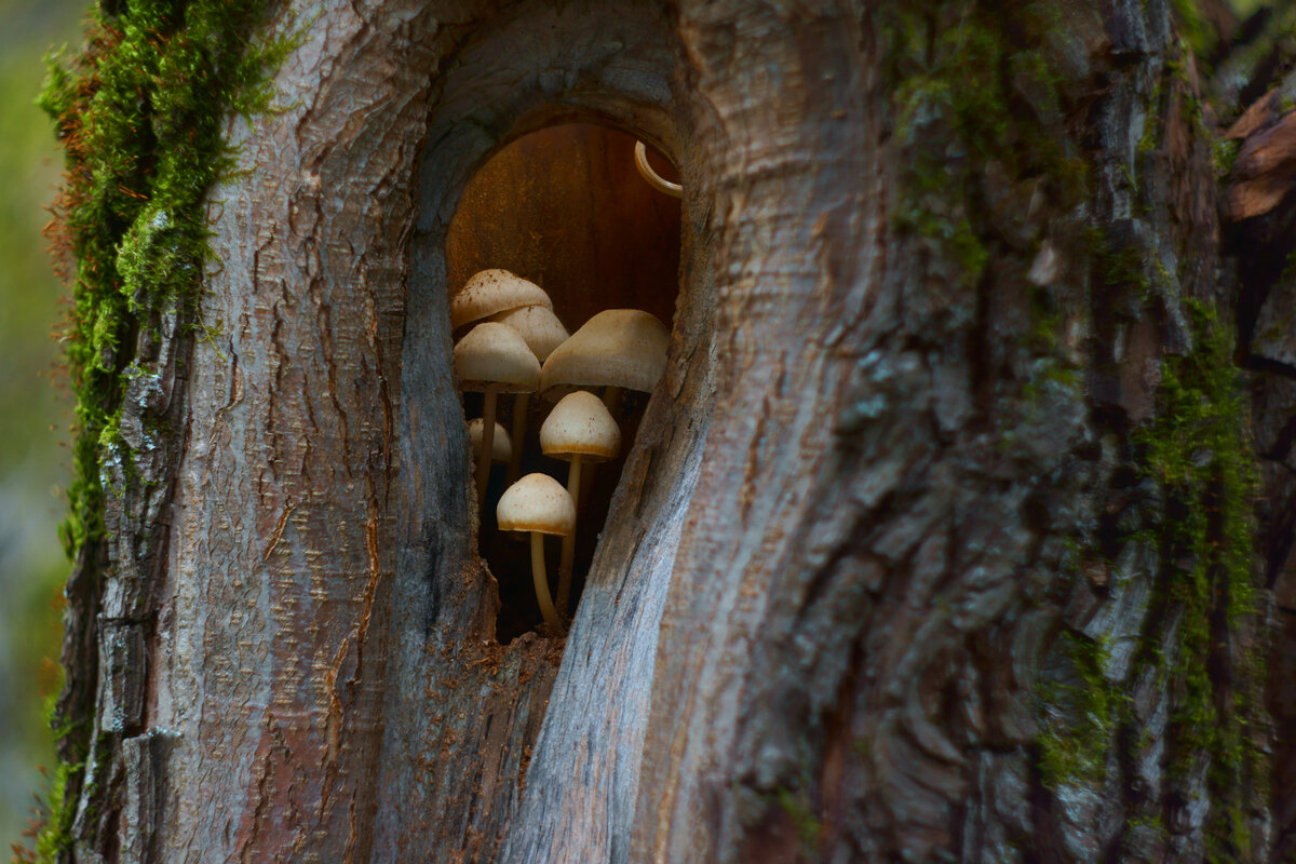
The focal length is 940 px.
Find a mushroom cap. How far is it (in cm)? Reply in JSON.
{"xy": [609, 354], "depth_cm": 20.2}
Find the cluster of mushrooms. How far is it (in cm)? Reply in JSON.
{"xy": [558, 376], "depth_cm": 20.9}
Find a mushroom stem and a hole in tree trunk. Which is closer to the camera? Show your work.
Mushroom stem: at (569, 537), depth ≈ 21.6 cm
Hole in tree trunk: at (582, 271), depth ≈ 25.4 cm
Comparison: 21.6 < 25.4
Closer: mushroom stem
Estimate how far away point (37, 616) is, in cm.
19.3
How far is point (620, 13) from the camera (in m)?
0.17
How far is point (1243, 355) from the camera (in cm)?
13.5
